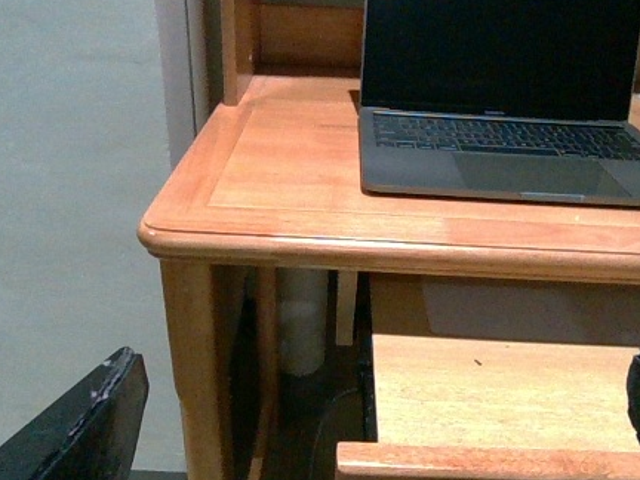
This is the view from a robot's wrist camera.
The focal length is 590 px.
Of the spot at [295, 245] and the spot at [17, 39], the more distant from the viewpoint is the spot at [17, 39].
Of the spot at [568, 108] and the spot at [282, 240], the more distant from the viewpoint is the spot at [568, 108].
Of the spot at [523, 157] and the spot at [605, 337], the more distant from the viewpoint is the spot at [523, 157].
